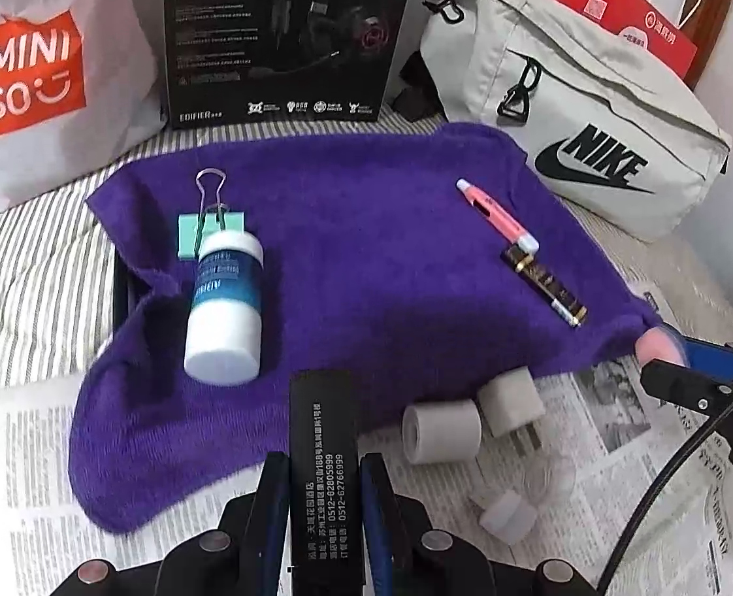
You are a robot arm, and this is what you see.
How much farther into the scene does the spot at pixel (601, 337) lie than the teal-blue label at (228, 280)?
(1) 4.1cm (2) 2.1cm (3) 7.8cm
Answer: (1) 4.1cm
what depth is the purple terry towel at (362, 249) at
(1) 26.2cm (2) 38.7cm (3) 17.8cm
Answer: (1) 26.2cm
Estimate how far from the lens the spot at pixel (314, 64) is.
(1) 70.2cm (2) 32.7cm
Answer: (2) 32.7cm
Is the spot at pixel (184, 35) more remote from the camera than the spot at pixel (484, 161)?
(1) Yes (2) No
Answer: (2) No
